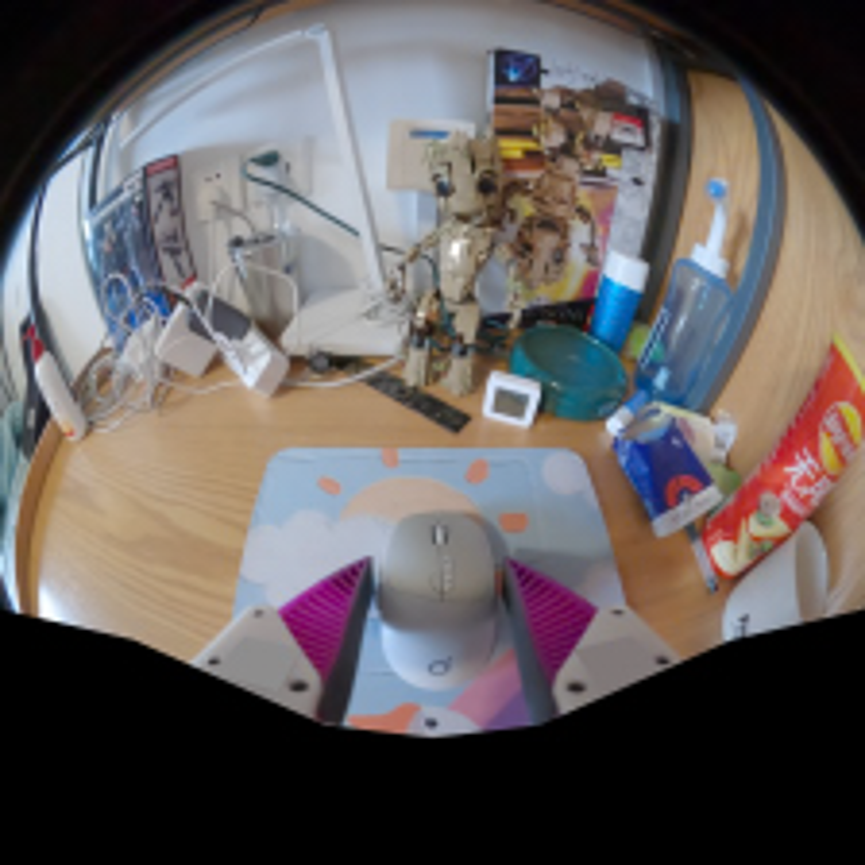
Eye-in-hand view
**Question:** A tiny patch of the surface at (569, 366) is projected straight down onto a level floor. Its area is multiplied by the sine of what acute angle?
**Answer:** 81°

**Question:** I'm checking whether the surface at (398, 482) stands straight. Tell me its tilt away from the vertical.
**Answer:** 90°

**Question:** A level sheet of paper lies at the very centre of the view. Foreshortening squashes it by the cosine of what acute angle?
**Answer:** 42°

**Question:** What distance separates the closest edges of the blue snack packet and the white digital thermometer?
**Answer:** 75 mm

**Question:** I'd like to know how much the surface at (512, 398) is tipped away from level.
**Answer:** 89°

